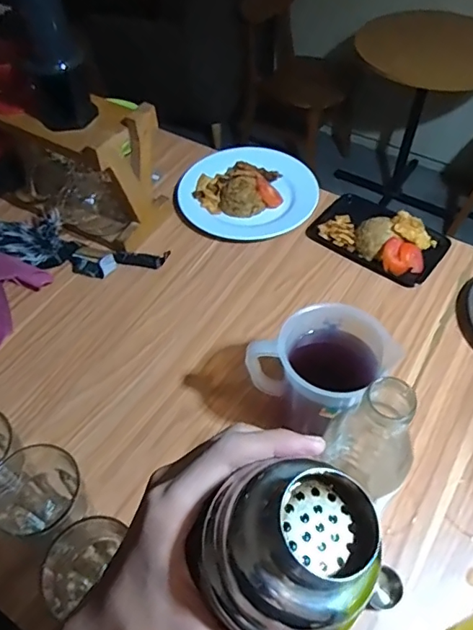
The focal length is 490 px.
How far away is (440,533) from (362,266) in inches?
16.43

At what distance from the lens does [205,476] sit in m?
0.24

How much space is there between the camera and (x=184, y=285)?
0.81 metres

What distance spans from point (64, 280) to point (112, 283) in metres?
0.08

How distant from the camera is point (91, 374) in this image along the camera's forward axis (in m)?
0.71

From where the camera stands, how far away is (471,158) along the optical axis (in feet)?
7.83

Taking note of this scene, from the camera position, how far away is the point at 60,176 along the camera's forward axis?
2.877 feet

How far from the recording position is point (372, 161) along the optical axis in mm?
2655

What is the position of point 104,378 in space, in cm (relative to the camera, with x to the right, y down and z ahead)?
(-18.9, 9.0, 70.4)

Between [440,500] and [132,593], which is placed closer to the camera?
[132,593]

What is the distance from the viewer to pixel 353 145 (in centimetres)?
266.0

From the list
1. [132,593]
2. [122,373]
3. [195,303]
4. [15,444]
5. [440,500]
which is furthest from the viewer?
[195,303]

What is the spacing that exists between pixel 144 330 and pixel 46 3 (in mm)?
446

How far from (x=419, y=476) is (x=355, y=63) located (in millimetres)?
2105

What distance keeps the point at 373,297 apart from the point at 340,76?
184.6 cm

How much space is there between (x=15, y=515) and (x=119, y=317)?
325 millimetres

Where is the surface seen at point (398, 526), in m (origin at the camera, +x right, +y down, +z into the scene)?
(0.188, 0.246, 0.573)

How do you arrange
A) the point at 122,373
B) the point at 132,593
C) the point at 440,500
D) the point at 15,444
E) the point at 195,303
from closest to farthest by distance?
the point at 132,593 → the point at 15,444 → the point at 440,500 → the point at 122,373 → the point at 195,303

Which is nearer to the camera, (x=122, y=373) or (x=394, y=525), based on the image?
(x=394, y=525)

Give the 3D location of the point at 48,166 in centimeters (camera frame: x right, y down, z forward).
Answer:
(-32.4, -25.6, 85.1)

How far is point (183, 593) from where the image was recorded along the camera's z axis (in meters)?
0.23

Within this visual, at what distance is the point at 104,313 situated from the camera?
0.77 m

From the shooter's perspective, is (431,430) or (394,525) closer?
(394,525)
